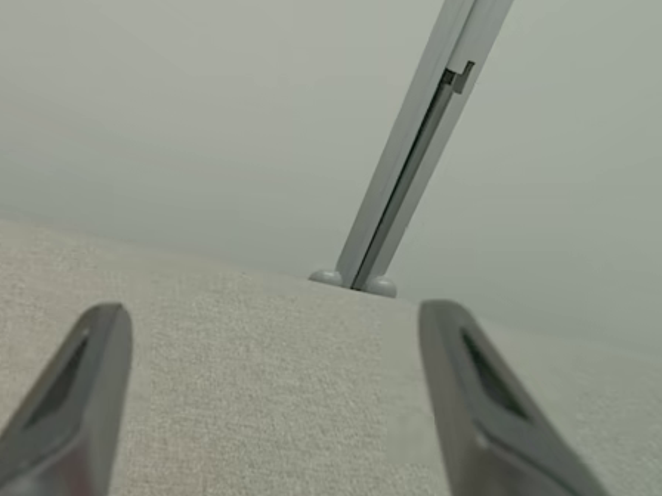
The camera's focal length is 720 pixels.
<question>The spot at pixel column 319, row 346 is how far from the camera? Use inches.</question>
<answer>16.4</answer>
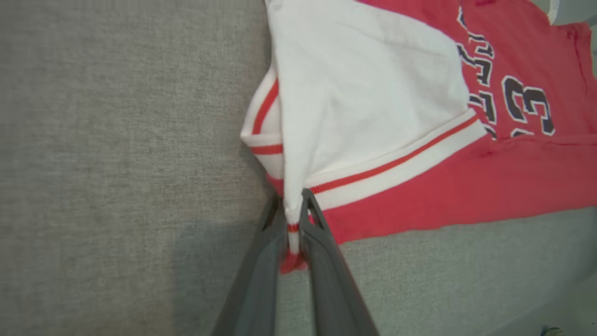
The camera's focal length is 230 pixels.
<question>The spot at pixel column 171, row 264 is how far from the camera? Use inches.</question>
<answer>3.7</answer>
